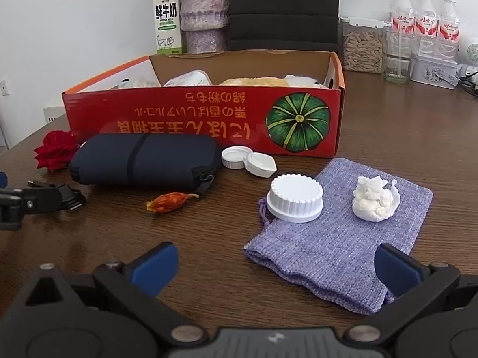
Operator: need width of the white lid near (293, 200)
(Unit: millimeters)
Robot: About 39 mm
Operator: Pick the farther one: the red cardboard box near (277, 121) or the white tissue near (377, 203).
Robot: The red cardboard box
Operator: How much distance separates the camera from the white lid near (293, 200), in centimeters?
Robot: About 20.4 cm
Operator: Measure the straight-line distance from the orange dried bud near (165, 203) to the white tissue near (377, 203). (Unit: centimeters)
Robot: About 15.7 cm
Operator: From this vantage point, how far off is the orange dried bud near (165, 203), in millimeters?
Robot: About 217 mm
